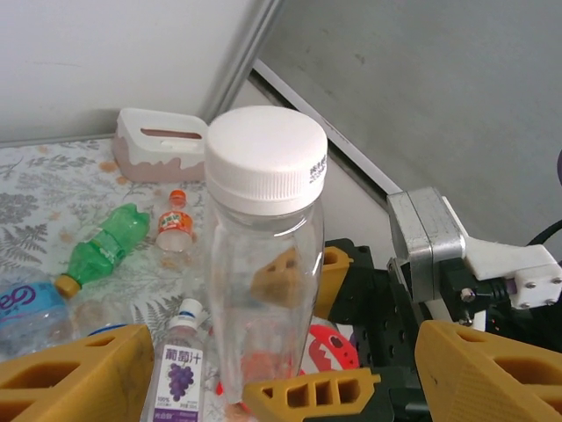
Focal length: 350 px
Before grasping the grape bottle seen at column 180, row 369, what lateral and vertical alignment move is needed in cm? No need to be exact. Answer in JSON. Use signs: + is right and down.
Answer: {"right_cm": -13, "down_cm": 29}
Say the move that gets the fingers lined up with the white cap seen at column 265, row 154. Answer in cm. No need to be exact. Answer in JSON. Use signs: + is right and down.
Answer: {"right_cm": -1, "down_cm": -4}
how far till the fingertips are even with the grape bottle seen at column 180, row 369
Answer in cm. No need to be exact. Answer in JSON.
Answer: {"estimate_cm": 23}
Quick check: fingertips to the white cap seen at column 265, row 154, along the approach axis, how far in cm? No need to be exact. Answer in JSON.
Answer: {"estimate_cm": 3}
